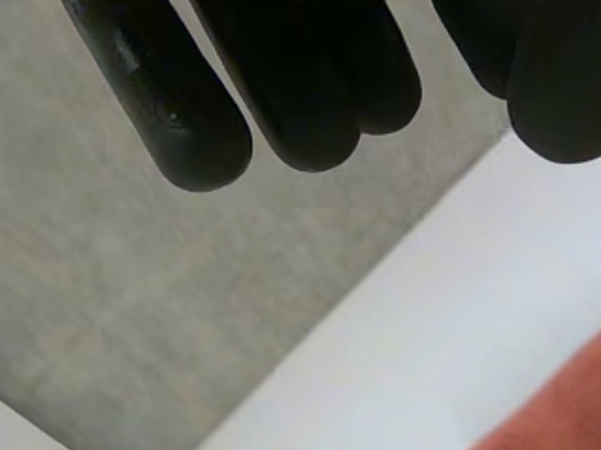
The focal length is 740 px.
At what distance from the camera does point (29, 112) appear? Tell me briefly.
It's 588 mm away.
How far is it from point (146, 343) over to point (57, 14)? Tell me briefly.
My estimate is 271 mm.
Estimate depth: point (345, 204). Tell me briefly.
Somewhere near 617 mm.
What's the camera depth reading for point (443, 70)? Tell me briefly.
It's about 592 mm away.
Now find how far point (174, 305) is from point (443, 70). Tell me briefly.
Roughly 295 mm.
Report the depth value at point (57, 14). Tell me briefly.
570 mm from the camera.
